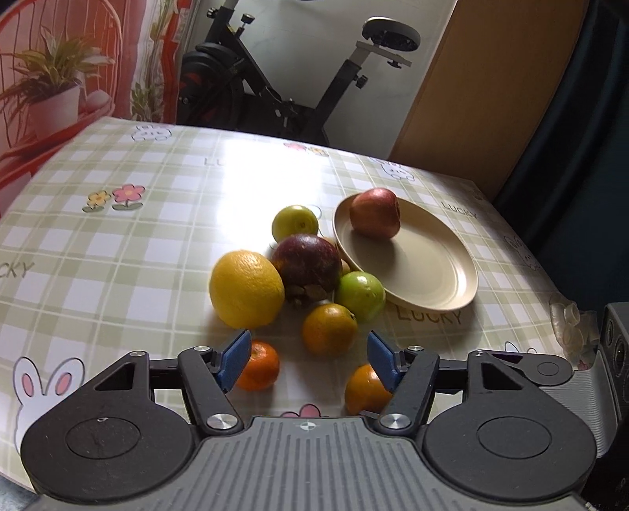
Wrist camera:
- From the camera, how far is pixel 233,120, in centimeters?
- Close to 111.7 cm.
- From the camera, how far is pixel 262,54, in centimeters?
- Close to 113.8 cm.
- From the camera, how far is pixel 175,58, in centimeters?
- Close to 86.5 cm.
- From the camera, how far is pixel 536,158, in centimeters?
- Close to 53.8 cm.
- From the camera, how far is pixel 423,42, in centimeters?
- Close to 93.2 cm.
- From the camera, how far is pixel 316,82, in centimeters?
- Close to 119.0 cm.
